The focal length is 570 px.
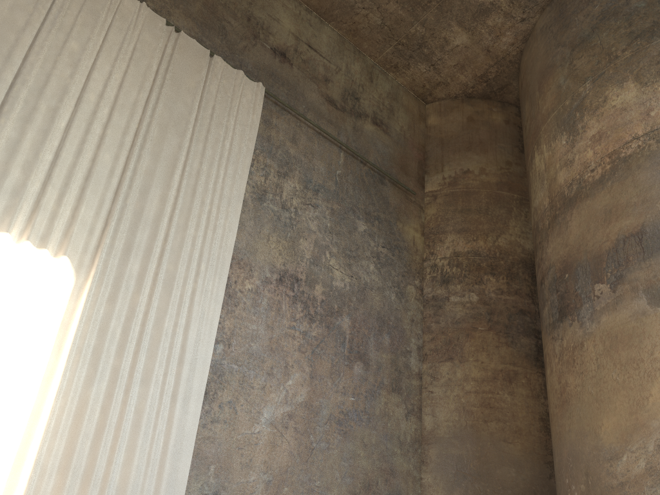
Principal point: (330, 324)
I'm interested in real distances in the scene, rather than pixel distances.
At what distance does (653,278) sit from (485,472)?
3.71 m

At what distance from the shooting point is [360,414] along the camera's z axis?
8.47 m

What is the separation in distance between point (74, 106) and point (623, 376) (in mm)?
7337

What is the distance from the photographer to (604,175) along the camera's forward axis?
7.95 metres

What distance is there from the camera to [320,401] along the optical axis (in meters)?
8.06

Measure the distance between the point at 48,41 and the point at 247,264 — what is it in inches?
141

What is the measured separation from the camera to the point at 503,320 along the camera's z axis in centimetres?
988

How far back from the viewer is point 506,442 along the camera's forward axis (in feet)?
29.2

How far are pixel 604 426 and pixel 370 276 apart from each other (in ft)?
14.2

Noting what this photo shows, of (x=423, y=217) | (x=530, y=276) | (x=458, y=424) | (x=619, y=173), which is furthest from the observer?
(x=423, y=217)

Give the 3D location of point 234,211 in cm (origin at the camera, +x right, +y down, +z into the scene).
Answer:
(-134, -157, 792)

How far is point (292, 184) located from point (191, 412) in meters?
4.24

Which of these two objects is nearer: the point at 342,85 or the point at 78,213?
the point at 78,213

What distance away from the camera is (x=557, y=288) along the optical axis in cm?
838

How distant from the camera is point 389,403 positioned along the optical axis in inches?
353

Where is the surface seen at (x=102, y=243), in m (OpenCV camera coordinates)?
(-2.59, -0.92, 6.44)

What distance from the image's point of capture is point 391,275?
9.98 m

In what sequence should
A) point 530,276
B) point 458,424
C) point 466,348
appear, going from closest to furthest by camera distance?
point 458,424 < point 466,348 < point 530,276

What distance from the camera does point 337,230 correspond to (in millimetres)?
9426

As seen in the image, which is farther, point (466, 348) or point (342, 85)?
point (342, 85)

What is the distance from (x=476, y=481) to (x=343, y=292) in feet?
11.7

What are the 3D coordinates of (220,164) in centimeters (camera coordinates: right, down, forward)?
(-154, -226, 800)
